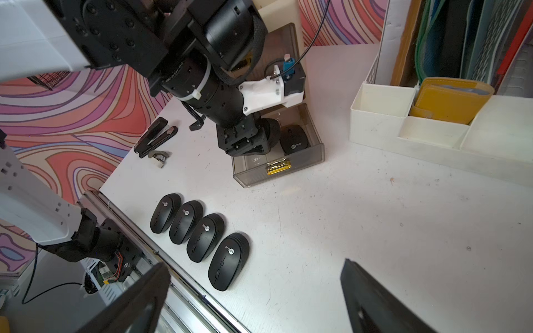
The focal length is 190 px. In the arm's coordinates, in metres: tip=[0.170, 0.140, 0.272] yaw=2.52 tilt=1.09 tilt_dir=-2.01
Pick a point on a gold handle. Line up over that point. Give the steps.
Gold handle: at (276, 167)
Going straight down, the gripper lands at: (309, 292)
Offset right in the picture ≈ -0.035 m
Offset up in the picture ≈ 0.207 m
Picture right, in the arm's axes = (cos(yaw), sin(yaw)) = (cos(2.52), sin(2.52)) = (-0.813, 0.582)
Picture up, in the arm's axes = (-sin(yaw), cos(yaw)) = (-0.582, -0.813)
Move = offset right × picture right + offset up × picture up = -0.035 × (-0.813, 0.582) + 0.207 × (-0.582, -0.813) = (-0.092, -0.189) m
New position = tip + move = (0.170, 0.140) + (-0.092, -0.189) = (0.078, -0.049) m
Length of the move = √((-0.092)² + (-0.189)²) = 0.210 m
Already lined up (within 0.02 m)? 0.210 ≥ 0.02, so no
